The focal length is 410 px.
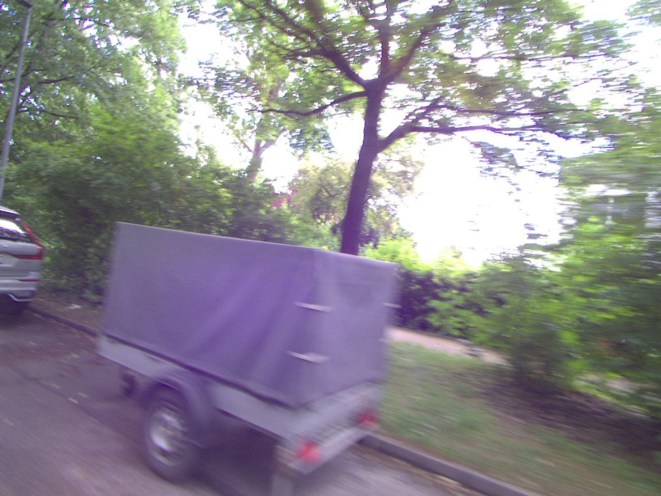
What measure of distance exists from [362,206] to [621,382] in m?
5.74

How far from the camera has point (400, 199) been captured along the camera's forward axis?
680 inches

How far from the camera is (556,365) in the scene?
5325mm

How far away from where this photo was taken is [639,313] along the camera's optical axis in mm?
3785

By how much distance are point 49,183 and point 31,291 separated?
2.21m

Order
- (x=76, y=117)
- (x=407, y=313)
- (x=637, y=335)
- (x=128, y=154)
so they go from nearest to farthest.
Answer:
(x=637, y=335), (x=128, y=154), (x=407, y=313), (x=76, y=117)

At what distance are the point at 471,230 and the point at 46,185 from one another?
7521mm

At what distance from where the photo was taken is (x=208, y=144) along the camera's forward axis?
39.2ft

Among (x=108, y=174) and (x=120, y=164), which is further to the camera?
(x=120, y=164)

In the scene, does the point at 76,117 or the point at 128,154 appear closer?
the point at 128,154

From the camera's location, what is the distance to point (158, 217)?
28.0ft

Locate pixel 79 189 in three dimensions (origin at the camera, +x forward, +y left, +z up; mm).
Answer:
(7334, 4425, 980)

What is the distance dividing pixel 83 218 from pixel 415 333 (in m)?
7.58

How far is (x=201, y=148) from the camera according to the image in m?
12.1

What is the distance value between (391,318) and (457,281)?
8.47 m

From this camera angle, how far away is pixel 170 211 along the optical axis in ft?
25.1

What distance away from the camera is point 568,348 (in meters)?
5.08

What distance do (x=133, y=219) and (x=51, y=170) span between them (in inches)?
61.1

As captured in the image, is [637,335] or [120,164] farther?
[120,164]

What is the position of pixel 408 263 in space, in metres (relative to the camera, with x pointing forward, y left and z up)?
(11.40, -2.22, -0.41)

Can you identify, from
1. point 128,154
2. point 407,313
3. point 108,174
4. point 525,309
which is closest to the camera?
point 525,309

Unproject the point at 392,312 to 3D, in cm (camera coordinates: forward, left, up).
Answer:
(324, -50, -50)

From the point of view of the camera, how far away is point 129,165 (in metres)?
7.78
